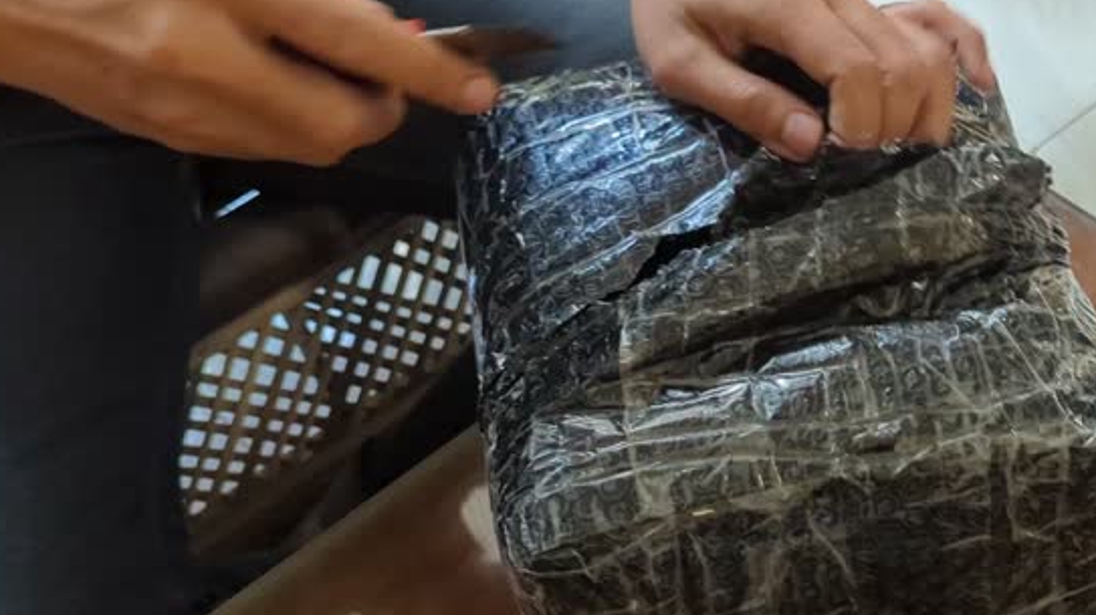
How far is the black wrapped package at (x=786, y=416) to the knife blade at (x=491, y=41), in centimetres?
19.0 centimetres.
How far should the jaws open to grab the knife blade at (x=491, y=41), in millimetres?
14 millimetres.
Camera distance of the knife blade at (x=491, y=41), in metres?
0.770 metres.
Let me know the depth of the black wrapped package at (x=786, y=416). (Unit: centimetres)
70.1 centimetres.
